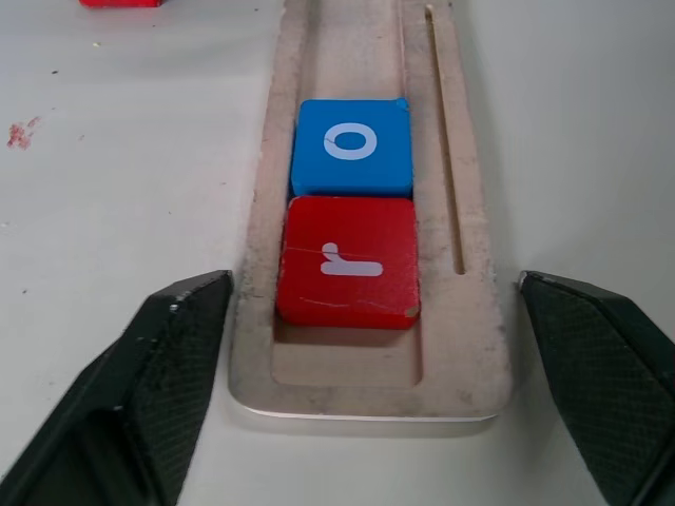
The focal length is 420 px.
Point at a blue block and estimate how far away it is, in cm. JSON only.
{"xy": [352, 150], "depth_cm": 10.7}
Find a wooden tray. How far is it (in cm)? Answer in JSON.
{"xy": [441, 369], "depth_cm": 8.6}
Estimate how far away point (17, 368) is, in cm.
9.8
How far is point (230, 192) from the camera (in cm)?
11.9
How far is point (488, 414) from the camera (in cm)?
8.3
